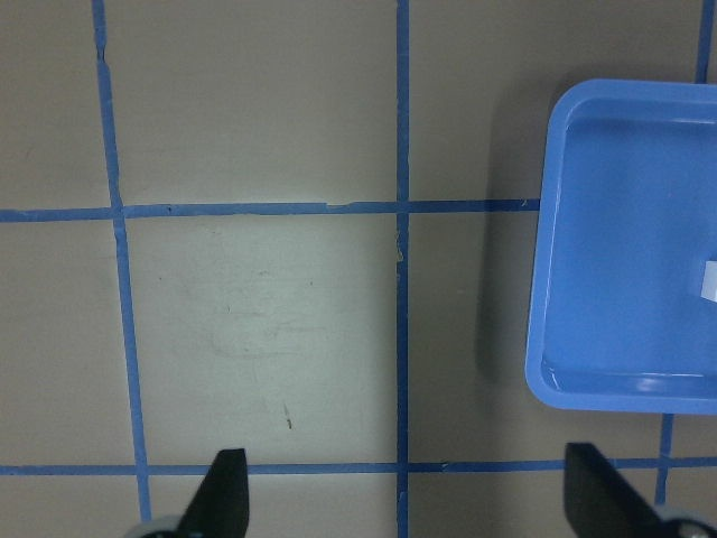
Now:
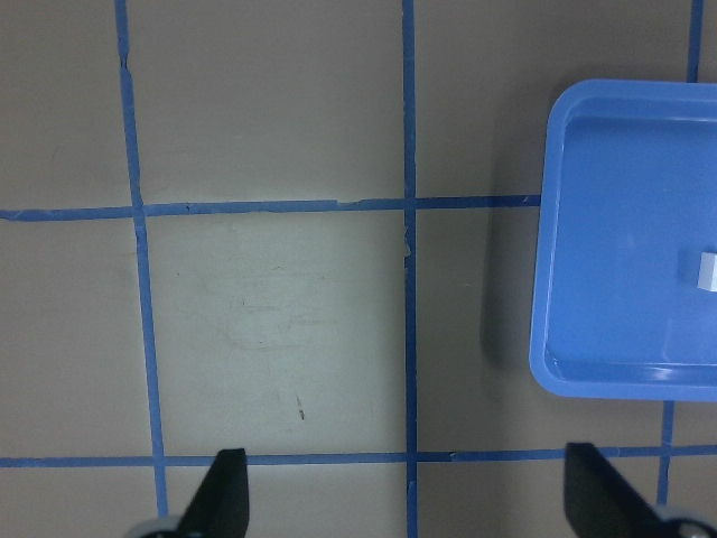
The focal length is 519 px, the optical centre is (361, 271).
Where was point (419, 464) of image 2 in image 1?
[410, 475]
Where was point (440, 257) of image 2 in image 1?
[434, 262]
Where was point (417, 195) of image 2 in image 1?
[410, 198]
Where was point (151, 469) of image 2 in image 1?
[134, 478]
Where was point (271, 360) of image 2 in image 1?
[257, 368]
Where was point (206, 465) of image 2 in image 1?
[192, 473]
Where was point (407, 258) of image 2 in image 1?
[399, 264]
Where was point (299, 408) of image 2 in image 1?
[287, 417]
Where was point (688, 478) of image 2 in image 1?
[685, 490]
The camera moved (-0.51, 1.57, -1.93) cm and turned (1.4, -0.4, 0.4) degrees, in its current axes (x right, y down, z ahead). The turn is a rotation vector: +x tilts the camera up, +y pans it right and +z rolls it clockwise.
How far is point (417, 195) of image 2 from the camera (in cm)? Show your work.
Same point in image 1: (410, 198)
Lens distortion: small
Corrected for the turn = (410, 198) rotated by (-1.4, 0.4, -0.4) degrees = (413, 210)
Disparity in y = 210 - 195 = 15 px
Pixels from centre = 210 - 271 = -61 px
Depth = (focal length * move down - pixels from centre * move ahead) / disparity = (519 * 1.57 - (-61) * (-1.93)) / 15 = (814.83 - 117.73) / 15 = 697.1 / 15 = 46.5 cm
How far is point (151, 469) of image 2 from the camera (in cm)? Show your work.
Same point in image 1: (134, 478)
Lens distortion: small
Corrected for the turn = (134, 478) rotated by (-1.4, 0.4, -0.4) degrees = (138, 494)
Disparity in y = 494 - 469 = 25 px
Pixels from centre = 494 - 271 = 223 px
Depth = (focal length * move down - pixels from centre * move ahead) / disparity = (519 * 1.57 - 223 * (-1.93)) / 25 = (814.83 - (-430.39)) / 25 = 1245.22 / 25 = 49.8 cm
